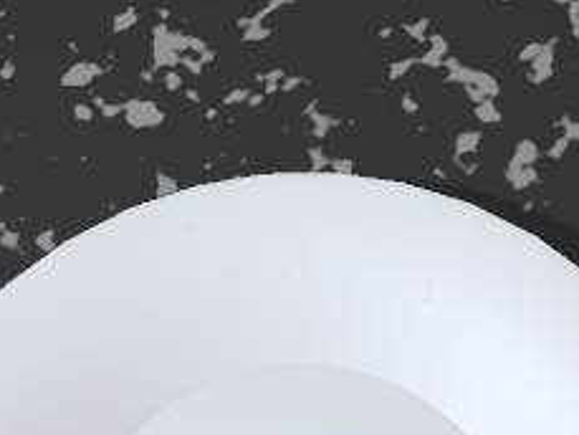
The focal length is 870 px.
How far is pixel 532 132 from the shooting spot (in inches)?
7.41

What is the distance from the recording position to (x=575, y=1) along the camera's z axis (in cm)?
20.1

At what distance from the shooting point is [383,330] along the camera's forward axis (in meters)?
0.166

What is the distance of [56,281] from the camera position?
0.558 ft

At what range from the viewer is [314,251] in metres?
0.169
